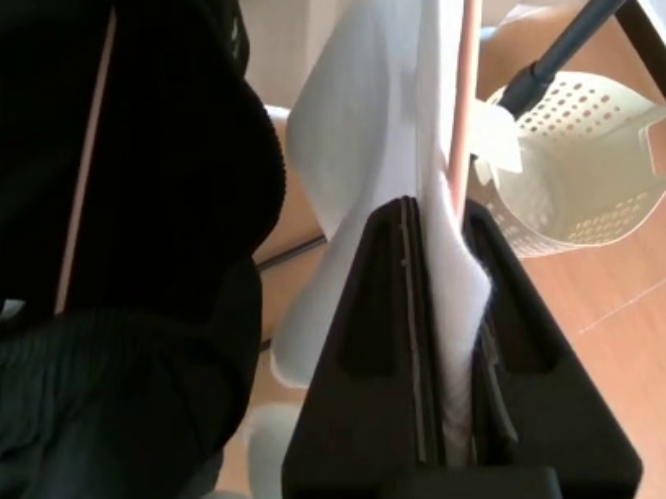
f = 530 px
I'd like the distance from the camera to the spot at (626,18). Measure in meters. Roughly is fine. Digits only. 1.5
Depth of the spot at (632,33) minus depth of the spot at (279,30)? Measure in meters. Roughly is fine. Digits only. 0.5
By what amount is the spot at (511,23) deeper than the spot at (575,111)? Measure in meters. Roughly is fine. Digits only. 0.3
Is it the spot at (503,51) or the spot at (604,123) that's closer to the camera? spot at (604,123)
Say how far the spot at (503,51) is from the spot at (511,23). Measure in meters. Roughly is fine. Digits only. 0.1
